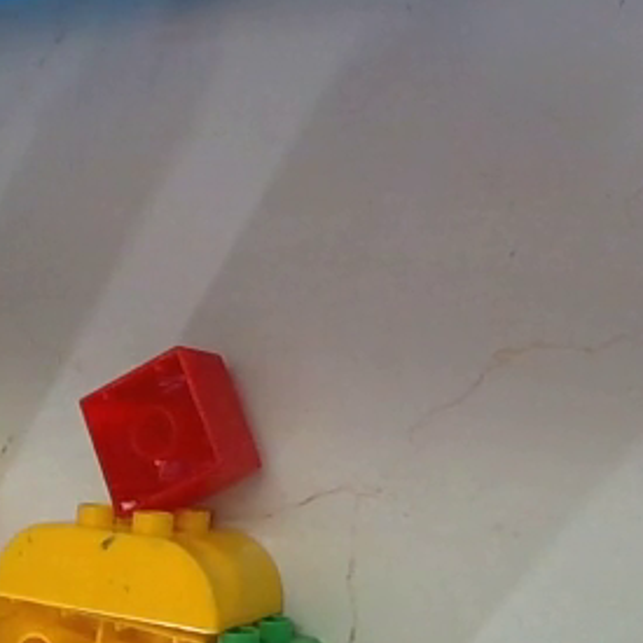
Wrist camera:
> Is the yellow rounded brick located at (132, 604) closer to the image's left edge than to its right edge?
yes
> Someone sees this photo directly on a screen. Which half, left or right, should they look at to find the yellow rounded brick located at (132, 604)?
left
> If the two vertical halves of the frame changed places, would the red brick located at (171, 424) be found to the left of the centre line?
no
